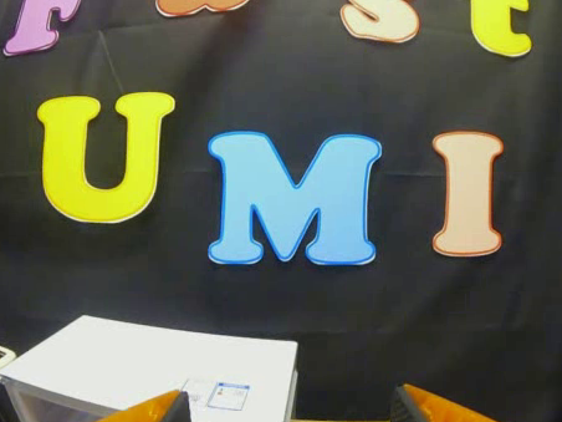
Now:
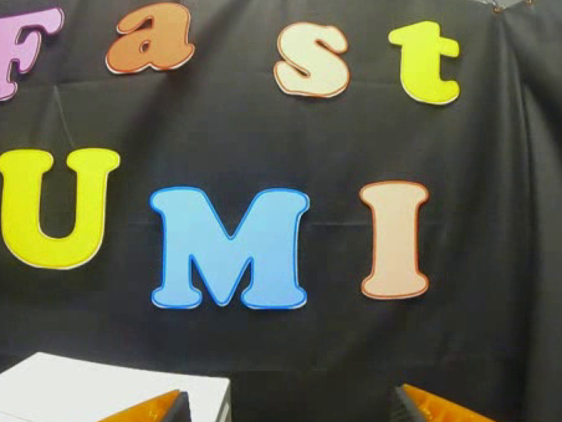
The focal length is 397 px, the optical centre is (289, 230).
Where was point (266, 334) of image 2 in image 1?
[331, 292]
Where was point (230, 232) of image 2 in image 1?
[296, 180]
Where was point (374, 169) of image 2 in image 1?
[448, 119]
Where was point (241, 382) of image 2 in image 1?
[309, 345]
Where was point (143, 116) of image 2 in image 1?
[200, 59]
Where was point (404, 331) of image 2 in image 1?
[475, 292]
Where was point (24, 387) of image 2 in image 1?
[62, 359]
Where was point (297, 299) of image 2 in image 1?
[366, 254]
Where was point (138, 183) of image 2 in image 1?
[195, 128]
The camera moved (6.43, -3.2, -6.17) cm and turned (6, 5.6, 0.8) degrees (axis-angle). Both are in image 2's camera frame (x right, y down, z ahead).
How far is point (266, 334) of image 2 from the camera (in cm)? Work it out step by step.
In image 1: (331, 292)
Lens distortion: too large to triangulate
Depth: about 85.0 cm
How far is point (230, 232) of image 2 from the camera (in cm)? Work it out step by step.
In image 1: (296, 180)
Lens distortion: too large to triangulate
Depth: about 85.3 cm
